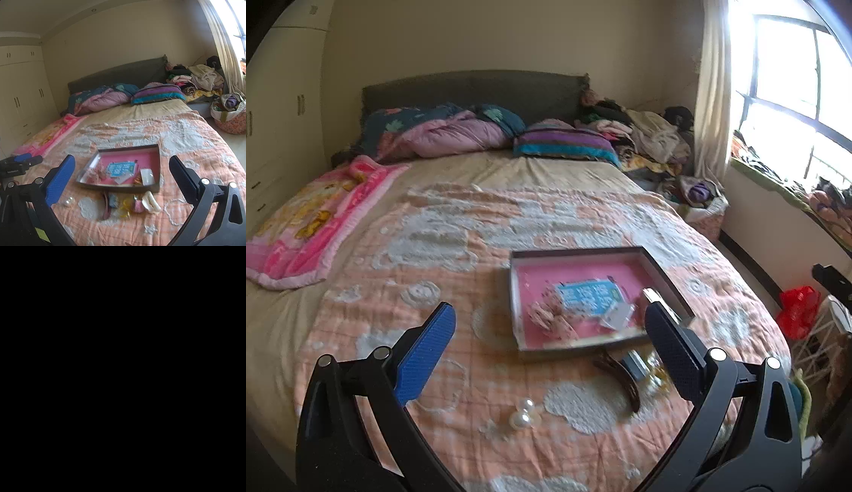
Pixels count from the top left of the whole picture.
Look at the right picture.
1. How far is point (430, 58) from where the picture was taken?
Its depth is about 58.2 in.
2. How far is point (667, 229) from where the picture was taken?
Its depth is about 26.7 in.
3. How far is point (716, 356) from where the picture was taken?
Its depth is about 2.4 in.
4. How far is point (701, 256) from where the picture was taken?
Its depth is about 22.0 in.
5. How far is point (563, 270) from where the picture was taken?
Its depth is about 18.9 in.
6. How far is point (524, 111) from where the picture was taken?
Its depth is about 71.0 in.
